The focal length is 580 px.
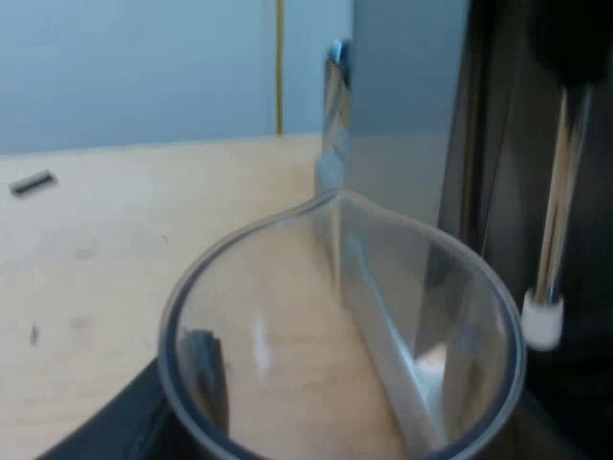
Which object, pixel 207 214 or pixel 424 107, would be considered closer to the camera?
pixel 424 107

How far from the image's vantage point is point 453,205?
0.199 m

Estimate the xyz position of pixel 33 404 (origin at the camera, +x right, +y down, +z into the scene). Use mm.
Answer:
(-132, 75, 274)

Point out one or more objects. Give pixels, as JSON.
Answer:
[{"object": "measuring glass", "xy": [383, 316]}]

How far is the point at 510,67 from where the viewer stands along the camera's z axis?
0.169m

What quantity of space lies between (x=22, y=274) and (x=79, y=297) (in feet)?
0.149

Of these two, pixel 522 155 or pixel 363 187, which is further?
pixel 363 187

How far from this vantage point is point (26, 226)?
0.390 m

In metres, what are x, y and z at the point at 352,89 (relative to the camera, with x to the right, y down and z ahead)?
(0.019, -0.075, 0.282)

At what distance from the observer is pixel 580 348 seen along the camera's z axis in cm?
23.0

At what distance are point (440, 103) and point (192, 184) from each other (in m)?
0.282

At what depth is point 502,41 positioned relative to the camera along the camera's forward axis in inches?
6.59

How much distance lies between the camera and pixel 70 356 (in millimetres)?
298

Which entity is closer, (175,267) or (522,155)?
(522,155)

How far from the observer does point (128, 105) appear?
87.7 centimetres

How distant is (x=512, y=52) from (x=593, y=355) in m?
0.127

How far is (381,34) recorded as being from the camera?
0.778 feet

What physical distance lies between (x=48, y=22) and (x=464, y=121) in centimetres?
79.1
